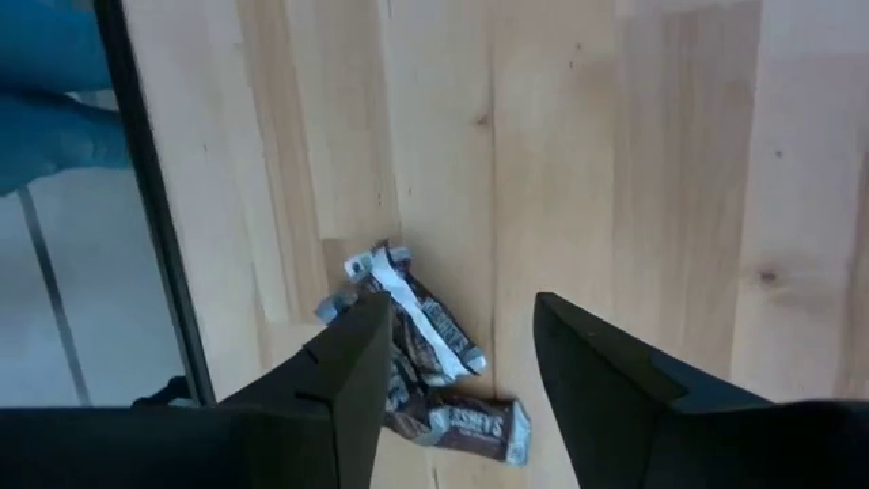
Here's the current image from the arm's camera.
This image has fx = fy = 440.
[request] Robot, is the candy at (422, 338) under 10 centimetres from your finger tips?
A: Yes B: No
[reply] A
